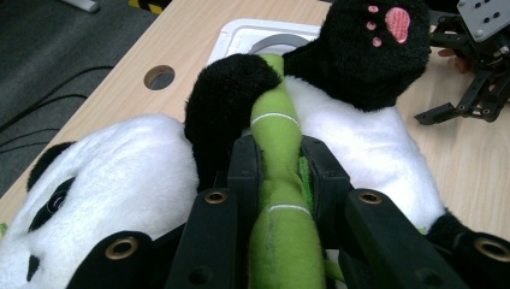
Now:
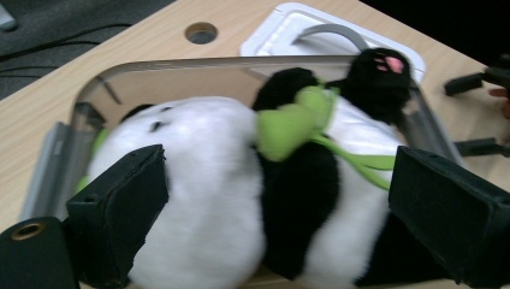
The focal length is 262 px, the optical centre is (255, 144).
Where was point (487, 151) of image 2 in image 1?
[448, 116]
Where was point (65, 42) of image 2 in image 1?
[41, 104]
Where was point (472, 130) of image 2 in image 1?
[432, 95]
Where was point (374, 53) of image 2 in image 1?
moved
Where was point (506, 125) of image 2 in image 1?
[463, 80]
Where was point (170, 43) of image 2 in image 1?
[133, 97]
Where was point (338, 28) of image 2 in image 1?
[282, 38]
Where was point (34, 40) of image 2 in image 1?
[11, 111]
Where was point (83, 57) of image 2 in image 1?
[58, 135]
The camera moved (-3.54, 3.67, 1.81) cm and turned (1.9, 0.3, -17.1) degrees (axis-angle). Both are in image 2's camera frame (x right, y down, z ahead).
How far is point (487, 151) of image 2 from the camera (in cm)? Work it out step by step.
In image 1: (448, 116)
Lens distortion: small
With the camera's turn undone = (448, 116) rotated by (-1.9, -0.3, 17.1) degrees = (444, 182)
Shift in x = 444 - 487 = -43 px
Pixels from centre = 444 - 255 = 189 px
Depth = (focal length * move right - pixels from centre * move ahead) / shift = (262 * (-3.54) - 189 * 1.81) / (-43) = (-927.48 - 342.09) / (-43) = -1269.57 / (-43) = 29.5 cm
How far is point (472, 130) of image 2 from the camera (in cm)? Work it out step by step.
In image 1: (432, 95)
Lens distortion: small
With the camera's turn undone = (432, 95) rotated by (-1.9, -0.3, 17.1) degrees = (435, 158)
Shift in x = 435 - 472 = -37 px
Pixels from centre = 435 - 255 = 180 px
Depth = (focal length * move right - pixels from centre * move ahead) / shift = (262 * (-3.54) - 180 * 1.81) / (-37) = (-927.48 - 325.8) / (-37) = -1253.28 / (-37) = 33.9 cm
